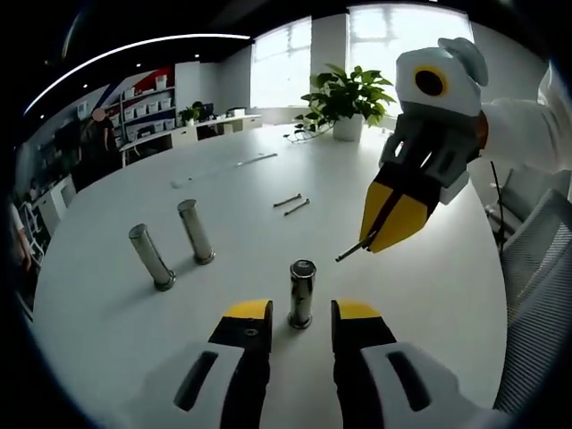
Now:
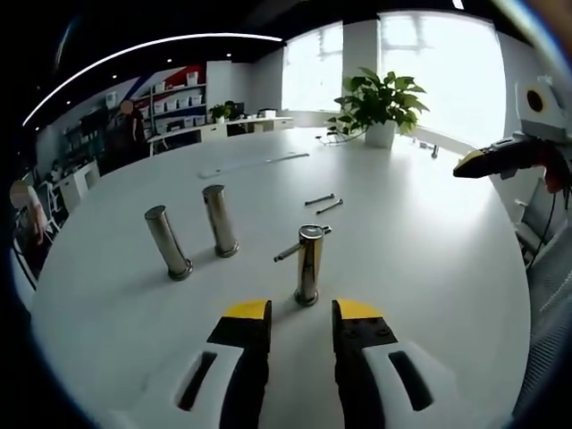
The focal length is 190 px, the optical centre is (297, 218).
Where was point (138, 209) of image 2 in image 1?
[119, 225]
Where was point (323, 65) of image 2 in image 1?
[290, 61]
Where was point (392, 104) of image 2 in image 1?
[359, 97]
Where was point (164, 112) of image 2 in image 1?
[134, 118]
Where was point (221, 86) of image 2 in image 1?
[189, 87]
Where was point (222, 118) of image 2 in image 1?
[192, 120]
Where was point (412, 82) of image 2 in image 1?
[379, 75]
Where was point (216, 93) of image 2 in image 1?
[185, 95]
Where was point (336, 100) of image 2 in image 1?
[303, 97]
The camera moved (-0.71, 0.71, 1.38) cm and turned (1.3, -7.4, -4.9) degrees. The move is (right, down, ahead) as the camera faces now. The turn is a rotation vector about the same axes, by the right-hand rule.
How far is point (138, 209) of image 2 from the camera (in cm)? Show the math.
Match in image 1: (119, 225)
Lens distortion: too large to triangulate
Depth by eye: about 24.4 cm
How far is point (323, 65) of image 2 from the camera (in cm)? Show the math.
Match in image 1: (290, 61)
Lens distortion: too large to triangulate
Depth by eye: about 255.2 cm
